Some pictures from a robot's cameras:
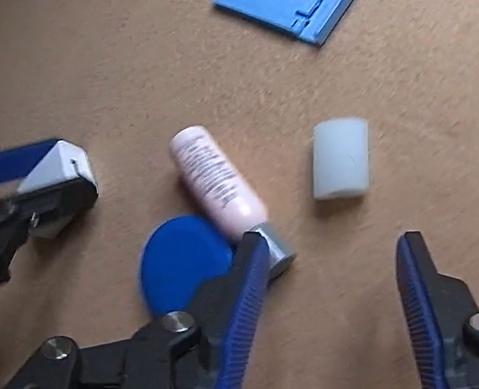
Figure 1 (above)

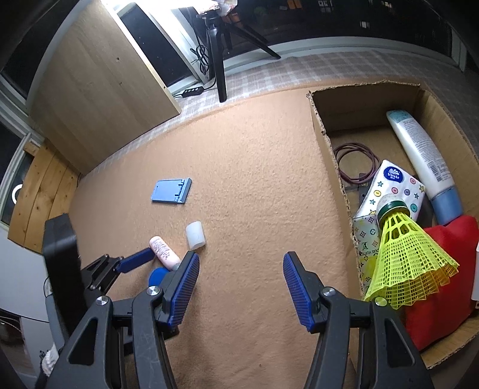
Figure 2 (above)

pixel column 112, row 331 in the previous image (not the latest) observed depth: 20.3 centimeters
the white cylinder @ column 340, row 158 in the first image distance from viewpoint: 14.7 centimeters
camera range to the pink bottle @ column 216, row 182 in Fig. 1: 16.6 centimeters
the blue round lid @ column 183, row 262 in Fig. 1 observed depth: 16.7 centimeters
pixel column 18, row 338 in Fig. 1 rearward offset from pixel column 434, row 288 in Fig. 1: 16.2 centimeters
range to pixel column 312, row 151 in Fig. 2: 19.8 centimeters
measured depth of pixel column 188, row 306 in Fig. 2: 18.3 centimeters
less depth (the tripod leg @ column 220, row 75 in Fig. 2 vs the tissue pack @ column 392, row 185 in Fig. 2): the tissue pack
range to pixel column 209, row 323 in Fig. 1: 8.7 centimeters
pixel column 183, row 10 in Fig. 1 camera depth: 22.5 centimeters
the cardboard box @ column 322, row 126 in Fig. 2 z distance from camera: 12.9 centimeters
